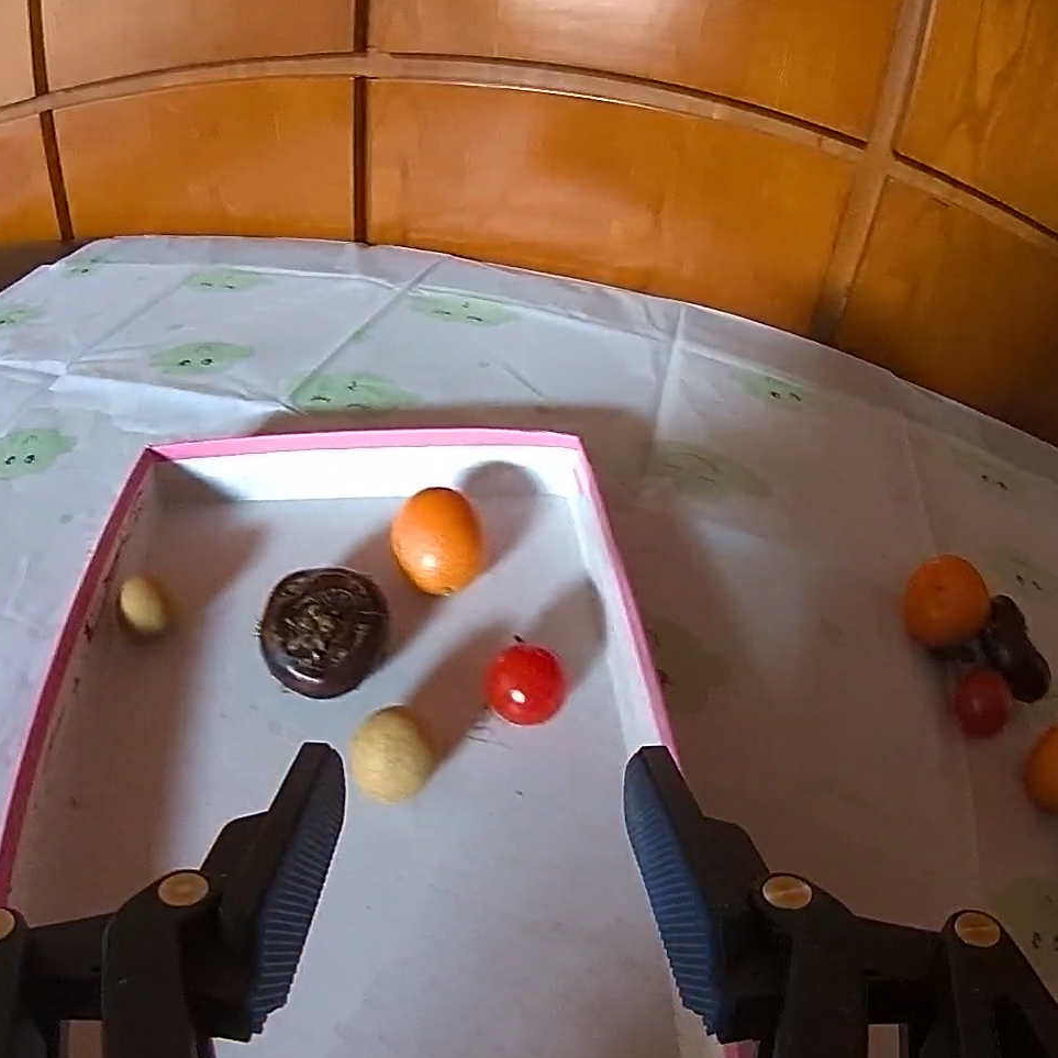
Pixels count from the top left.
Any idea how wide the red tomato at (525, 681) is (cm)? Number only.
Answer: 2.6
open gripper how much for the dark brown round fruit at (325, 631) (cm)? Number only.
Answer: 4.2
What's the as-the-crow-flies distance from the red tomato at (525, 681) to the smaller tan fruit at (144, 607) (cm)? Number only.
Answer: 13.5
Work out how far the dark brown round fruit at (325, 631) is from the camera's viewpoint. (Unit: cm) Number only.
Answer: 20.4
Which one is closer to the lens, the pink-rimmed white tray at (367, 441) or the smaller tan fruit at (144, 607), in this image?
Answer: smaller tan fruit
